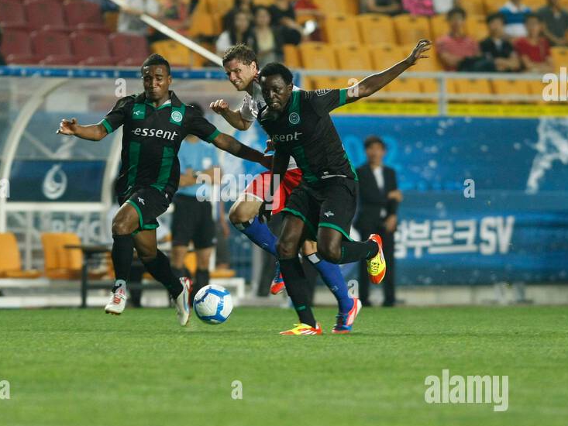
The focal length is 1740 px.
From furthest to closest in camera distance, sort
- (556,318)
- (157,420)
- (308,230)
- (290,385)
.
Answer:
(556,318), (308,230), (290,385), (157,420)

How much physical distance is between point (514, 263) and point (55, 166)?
6034 millimetres

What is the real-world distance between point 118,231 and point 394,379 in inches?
198

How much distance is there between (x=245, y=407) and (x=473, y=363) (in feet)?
10.1

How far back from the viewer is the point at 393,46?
80.9ft

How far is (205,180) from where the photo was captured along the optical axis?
20096 millimetres

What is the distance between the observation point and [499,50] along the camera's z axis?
974 inches

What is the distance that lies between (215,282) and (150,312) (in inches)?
93.7

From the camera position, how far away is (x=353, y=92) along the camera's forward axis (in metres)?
13.4

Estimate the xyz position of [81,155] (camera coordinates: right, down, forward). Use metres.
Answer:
(-2.60, -0.74, 22.29)

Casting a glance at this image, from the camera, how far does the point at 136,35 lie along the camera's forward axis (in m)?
22.7

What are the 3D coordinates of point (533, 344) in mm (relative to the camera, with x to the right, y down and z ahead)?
(1905, 1003, 13306)

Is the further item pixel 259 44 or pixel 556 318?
pixel 259 44

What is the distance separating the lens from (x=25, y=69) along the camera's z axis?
2011 centimetres

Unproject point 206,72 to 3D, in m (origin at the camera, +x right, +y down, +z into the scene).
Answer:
(-0.92, -1.68, 20.71)

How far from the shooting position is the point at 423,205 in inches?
873

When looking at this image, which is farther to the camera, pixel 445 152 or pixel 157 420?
pixel 445 152

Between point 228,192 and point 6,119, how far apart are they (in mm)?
2974

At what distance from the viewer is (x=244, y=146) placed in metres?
14.3

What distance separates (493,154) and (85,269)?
5.50 m

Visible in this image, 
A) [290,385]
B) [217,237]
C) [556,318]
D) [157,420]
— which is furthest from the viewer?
[217,237]

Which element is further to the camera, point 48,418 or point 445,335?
point 445,335

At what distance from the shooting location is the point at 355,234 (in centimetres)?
2269
